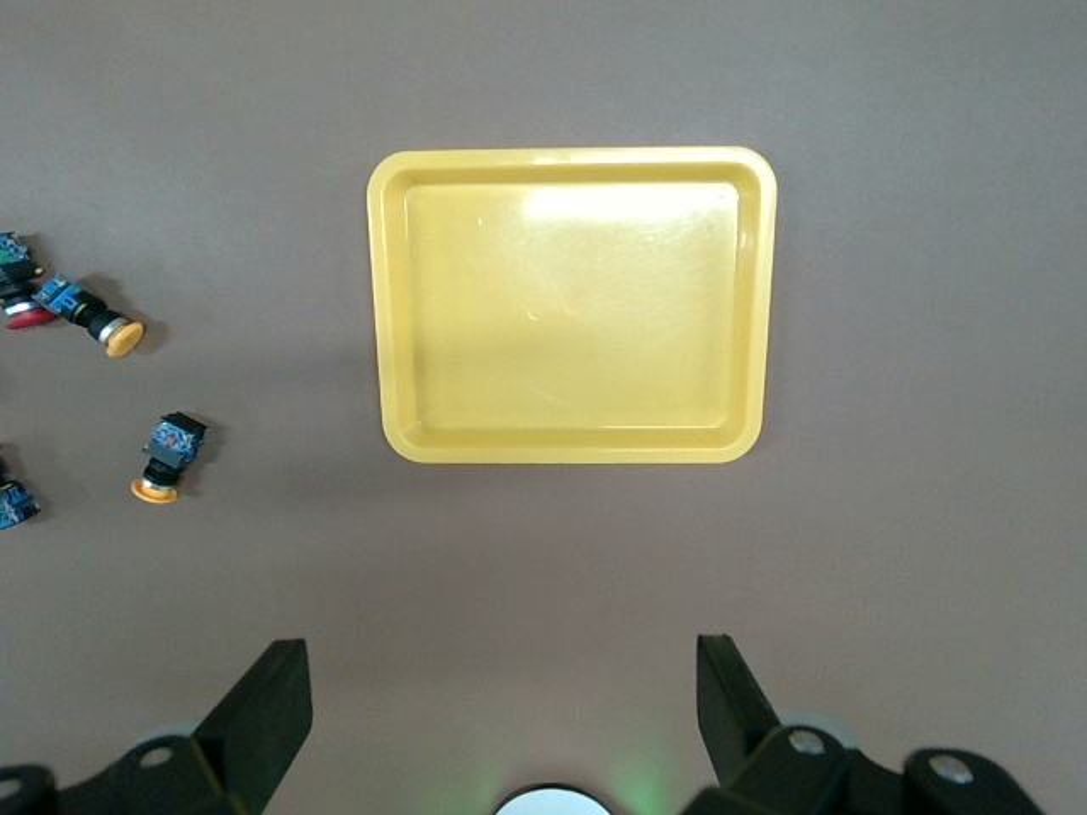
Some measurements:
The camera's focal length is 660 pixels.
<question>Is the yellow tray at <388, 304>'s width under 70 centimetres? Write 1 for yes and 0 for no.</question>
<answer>1</answer>
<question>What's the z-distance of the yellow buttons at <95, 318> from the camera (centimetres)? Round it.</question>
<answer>57 centimetres.</answer>
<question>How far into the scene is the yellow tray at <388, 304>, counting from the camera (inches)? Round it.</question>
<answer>22 inches.</answer>
